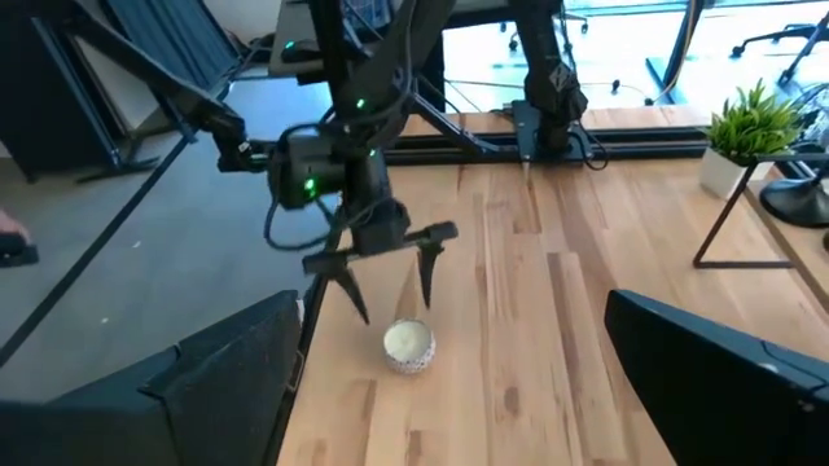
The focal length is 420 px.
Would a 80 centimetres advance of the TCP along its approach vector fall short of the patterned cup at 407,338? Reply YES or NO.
NO.
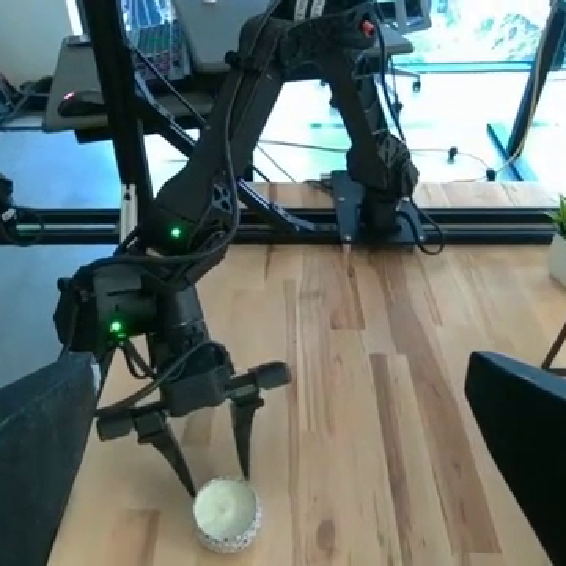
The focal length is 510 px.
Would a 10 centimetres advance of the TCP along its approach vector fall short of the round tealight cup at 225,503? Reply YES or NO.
YES.
